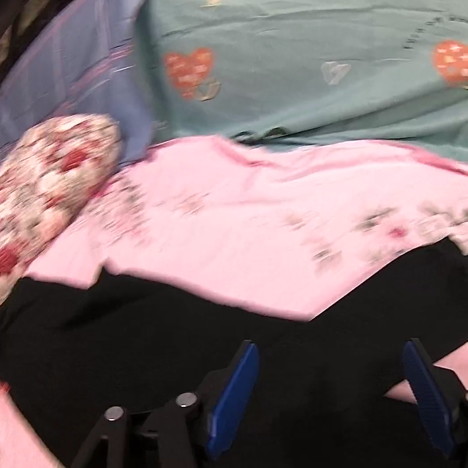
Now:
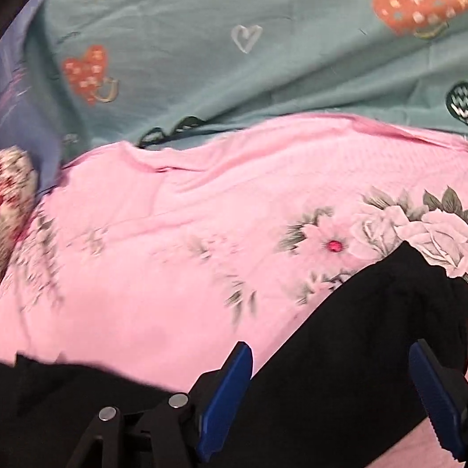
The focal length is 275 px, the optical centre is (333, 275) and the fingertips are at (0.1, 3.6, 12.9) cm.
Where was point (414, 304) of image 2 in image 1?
[452, 276]
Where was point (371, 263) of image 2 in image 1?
[424, 247]
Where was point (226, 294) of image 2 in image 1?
[313, 252]
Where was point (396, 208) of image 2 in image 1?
[444, 215]
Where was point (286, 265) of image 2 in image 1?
[361, 239]
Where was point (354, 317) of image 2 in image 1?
[405, 280]
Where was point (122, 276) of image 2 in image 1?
[218, 230]
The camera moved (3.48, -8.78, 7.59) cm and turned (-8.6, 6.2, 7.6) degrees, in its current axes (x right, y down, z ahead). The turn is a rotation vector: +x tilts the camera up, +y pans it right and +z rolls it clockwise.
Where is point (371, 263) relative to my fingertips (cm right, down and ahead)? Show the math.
Match in image 1: (424, 247)
Lens distortion: small
With the camera's turn undone = (424, 247) rotated by (8.6, -6.2, -7.6) degrees = (387, 196)
Shift in y = 196 - 263 = -67 px
Pixels from centre = 196 - 275 = -79 px
Depth = (focal length · move down - pixels from centre · move ahead) / shift = (275 · (-8.78) - (-79) · 7.59) / (-67) = (-2414.5 - (-599.61)) / (-67) = -1814.89 / (-67) = 27.1 cm
Right of the camera = (x - centre x) · depth / focal length = (371 - 333) · 27.1 / 275 = 3.7 cm
Down from the camera = (y - centre y) · depth / focal length = (263 - 275) · 27.1 / 275 = -1.2 cm
From the fingertips = (right, down, depth) - fingertips = (3.7, -1.2, 27.1) - (0.1, 3.6, 12.9) = (3.6, -4.8, 14.2) cm
Would closing now pinch that exact spot? no
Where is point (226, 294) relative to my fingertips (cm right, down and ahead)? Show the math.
Match in image 1: (313, 252)
Lens distortion: small
With the camera's turn undone = (313, 252) rotated by (8.6, -6.2, -7.6) degrees = (276, 214)
Shift in y = 214 - 294 = -80 px
Pixels from centre = 214 - 275 = -61 px
Depth = (focal length · move down - pixels from centre · move ahead) / shift = (275 · (-8.78) - (-61) · 7.59) / (-80) = (-2414.5 - (-462.99)) / (-80) = -1951.51 / (-80) = 24.4 cm
Right of the camera ≈ -10.1 cm
Down from the camera ≈ 1.8 cm
From the fingertips = (right, down, depth) - fingertips = (-10.1, 1.8, 24.4) - (0.1, 3.6, 12.9) = (-10.2, -1.8, 11.5) cm
Would closing now pinch that exact spot? no
